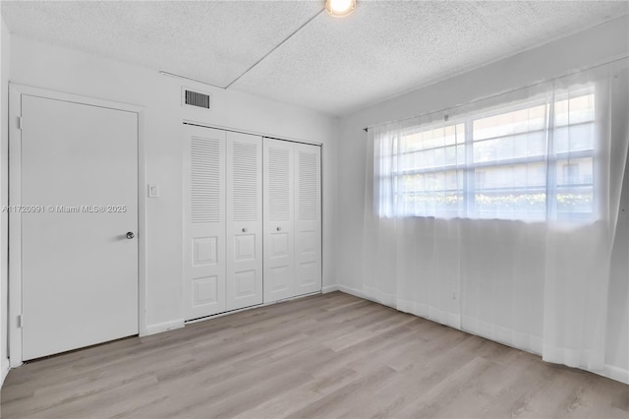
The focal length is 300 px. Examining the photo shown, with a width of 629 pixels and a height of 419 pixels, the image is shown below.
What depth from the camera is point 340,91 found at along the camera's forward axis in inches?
143

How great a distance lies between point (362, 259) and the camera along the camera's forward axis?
428 centimetres

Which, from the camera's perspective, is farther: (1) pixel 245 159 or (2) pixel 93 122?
(1) pixel 245 159

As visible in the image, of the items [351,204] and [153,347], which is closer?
[153,347]

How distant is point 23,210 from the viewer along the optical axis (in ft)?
8.07

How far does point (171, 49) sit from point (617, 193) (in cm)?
370

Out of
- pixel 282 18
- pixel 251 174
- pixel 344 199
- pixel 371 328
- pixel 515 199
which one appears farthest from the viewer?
pixel 344 199

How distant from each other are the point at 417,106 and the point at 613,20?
1.65 m

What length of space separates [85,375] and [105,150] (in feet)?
6.17

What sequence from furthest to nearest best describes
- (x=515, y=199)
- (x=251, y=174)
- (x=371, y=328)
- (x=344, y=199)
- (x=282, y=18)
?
(x=344, y=199), (x=251, y=174), (x=371, y=328), (x=515, y=199), (x=282, y=18)

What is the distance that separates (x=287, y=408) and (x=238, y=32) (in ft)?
9.00

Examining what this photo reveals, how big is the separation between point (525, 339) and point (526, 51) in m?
2.52

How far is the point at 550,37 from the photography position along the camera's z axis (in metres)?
2.47

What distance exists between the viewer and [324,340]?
287 cm

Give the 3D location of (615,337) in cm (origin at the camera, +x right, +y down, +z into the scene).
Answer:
(220, 94, 221)

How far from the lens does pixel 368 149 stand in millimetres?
4020

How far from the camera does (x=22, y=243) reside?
245 centimetres

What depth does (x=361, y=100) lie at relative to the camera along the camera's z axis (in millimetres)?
3932

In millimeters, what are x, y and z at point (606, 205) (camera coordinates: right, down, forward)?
(2124, -32, 2195)

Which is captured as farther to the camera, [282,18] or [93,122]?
[93,122]

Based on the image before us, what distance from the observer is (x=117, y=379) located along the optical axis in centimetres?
223

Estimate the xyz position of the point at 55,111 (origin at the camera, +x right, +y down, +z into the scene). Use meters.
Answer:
(-2.22, -0.84, 2.59)

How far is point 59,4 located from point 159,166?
4.64ft
